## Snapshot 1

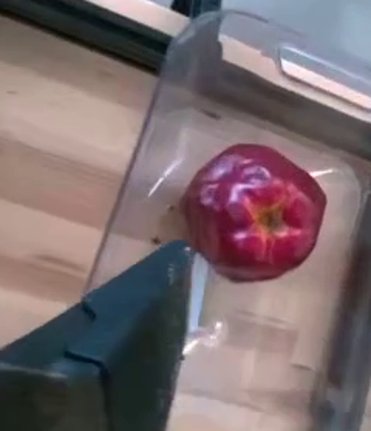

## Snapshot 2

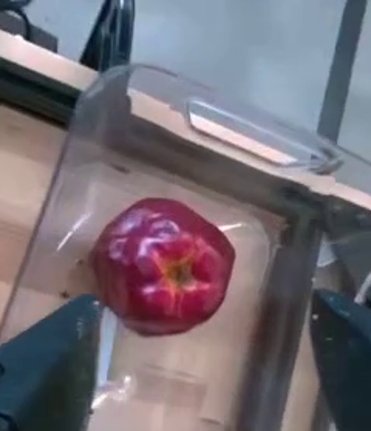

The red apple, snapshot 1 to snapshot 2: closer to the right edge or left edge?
left edge

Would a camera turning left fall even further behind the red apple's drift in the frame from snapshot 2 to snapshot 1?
yes

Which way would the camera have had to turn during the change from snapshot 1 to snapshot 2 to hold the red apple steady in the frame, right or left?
left

